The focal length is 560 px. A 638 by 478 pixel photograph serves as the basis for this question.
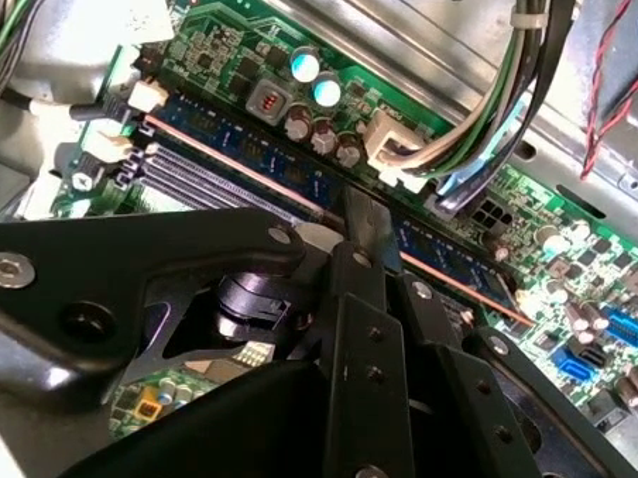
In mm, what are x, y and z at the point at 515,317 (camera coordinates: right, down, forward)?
(74, 30, 207)

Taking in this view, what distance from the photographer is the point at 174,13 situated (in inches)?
6.36

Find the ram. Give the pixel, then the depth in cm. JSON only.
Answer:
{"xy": [453, 267], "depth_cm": 18.3}

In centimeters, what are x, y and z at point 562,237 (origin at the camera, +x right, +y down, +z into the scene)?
(8.6, 0.0, 19.4)

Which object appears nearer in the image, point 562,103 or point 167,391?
point 562,103

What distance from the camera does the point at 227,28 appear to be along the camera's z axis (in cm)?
16.4

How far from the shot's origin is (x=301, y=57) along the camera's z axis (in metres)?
0.16

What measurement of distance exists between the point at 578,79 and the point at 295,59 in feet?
0.32

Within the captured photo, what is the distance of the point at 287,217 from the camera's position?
165mm

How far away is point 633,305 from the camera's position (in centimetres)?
21.8

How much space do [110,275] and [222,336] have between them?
36 millimetres

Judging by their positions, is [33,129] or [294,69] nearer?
[294,69]

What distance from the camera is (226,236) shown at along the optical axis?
0.334 feet

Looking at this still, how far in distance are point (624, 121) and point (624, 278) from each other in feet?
0.21

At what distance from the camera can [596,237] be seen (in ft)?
0.67

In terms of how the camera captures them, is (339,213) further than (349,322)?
Yes

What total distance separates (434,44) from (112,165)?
4.24 inches

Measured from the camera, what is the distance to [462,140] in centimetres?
13.7
